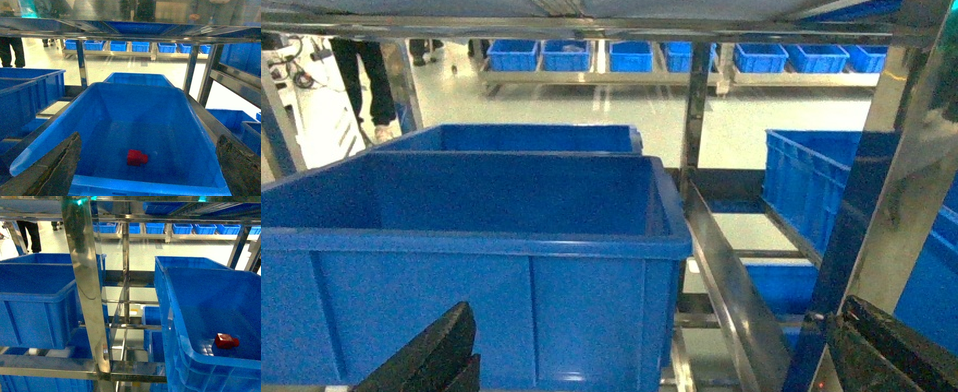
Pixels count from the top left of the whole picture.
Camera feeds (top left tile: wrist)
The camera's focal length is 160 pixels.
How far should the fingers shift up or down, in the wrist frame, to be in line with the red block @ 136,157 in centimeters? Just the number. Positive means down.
29.4
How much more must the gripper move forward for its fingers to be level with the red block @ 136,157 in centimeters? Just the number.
24.3
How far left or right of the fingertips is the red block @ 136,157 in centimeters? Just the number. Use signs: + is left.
0.1
